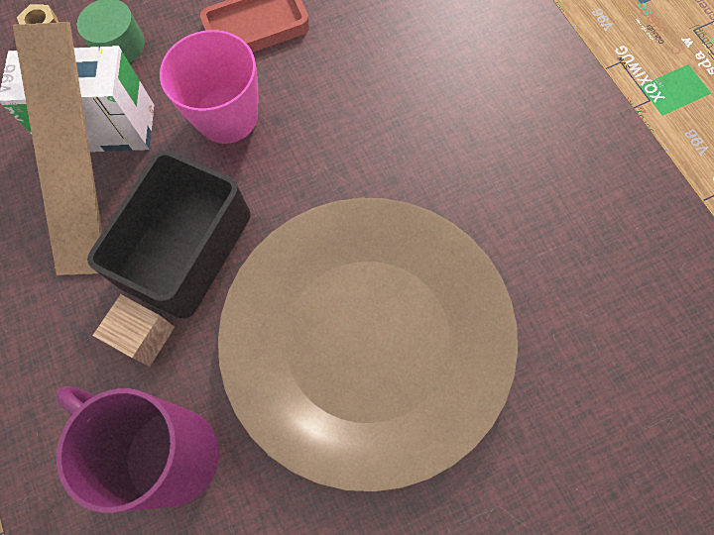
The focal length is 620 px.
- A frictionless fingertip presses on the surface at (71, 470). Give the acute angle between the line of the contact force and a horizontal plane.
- 0°.
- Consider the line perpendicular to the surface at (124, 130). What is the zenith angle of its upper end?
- 90°.
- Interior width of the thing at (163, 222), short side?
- 70mm.
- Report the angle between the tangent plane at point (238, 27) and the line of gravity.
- 90°.
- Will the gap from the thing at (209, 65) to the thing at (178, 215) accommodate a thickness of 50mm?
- No.
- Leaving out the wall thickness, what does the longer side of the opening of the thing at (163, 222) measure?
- 104mm.
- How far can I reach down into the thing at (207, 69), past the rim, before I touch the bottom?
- 63mm.
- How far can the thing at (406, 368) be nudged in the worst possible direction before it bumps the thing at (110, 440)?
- 24mm.
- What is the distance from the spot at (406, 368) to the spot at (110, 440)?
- 221mm.
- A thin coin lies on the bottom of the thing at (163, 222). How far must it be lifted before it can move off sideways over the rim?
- 47mm.
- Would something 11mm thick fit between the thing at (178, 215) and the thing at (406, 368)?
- Yes.
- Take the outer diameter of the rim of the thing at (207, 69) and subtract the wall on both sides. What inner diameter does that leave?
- 75mm.
